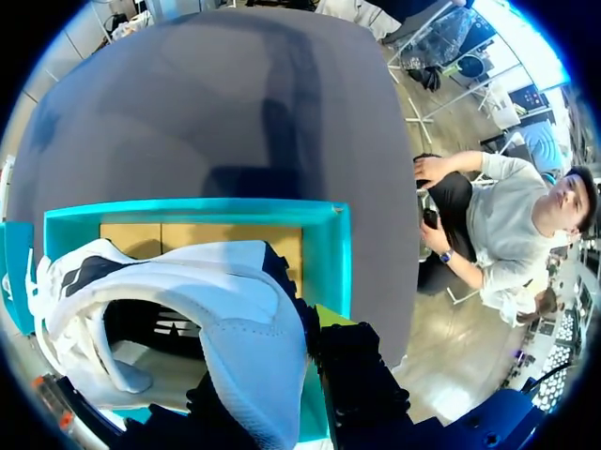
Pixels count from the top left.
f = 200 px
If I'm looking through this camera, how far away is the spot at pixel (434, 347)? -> Estimated at 52.7 inches.
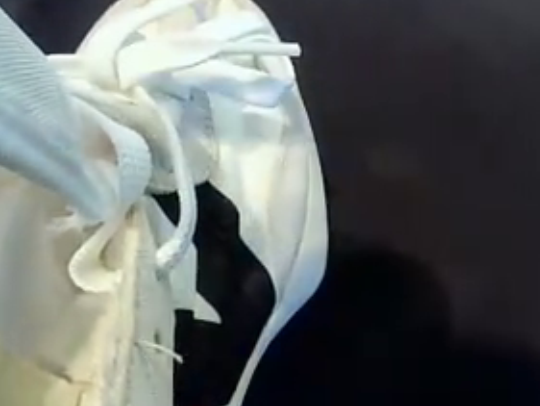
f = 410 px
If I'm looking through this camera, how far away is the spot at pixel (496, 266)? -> Estimated at 7.2 inches.
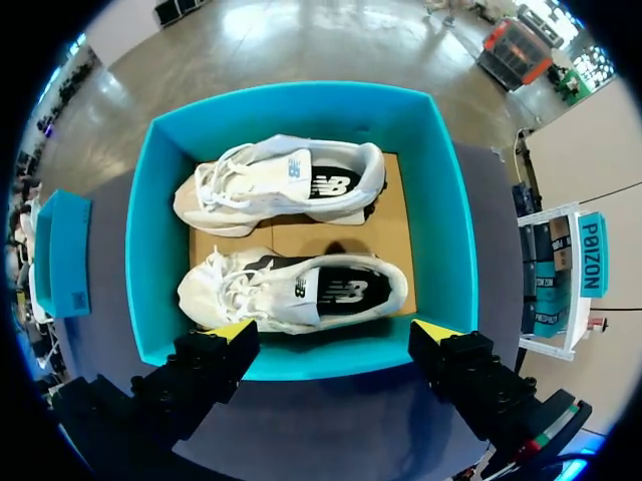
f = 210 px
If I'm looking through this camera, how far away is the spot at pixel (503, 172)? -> Estimated at 14.7 inches.
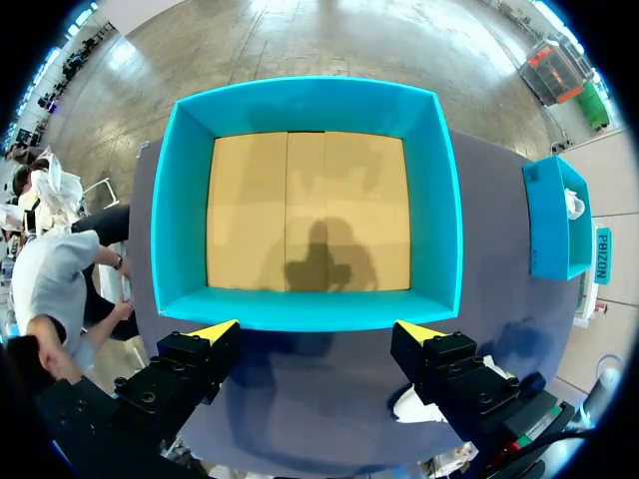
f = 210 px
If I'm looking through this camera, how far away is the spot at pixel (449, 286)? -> Estimated at 8.6 inches.
